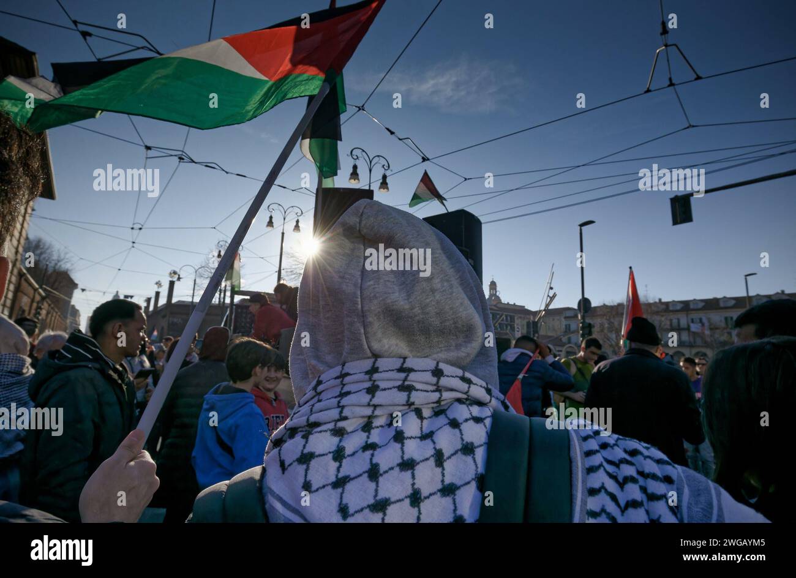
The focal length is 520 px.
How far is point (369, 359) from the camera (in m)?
0.802
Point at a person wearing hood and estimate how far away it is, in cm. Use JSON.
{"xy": [430, 407], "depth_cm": 75.5}
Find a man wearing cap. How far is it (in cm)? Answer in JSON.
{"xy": [648, 395], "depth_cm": 233.6}
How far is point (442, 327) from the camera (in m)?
0.803
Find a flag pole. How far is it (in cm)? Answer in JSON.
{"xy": [220, 272], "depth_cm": 115.3}
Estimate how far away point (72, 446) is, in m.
1.514
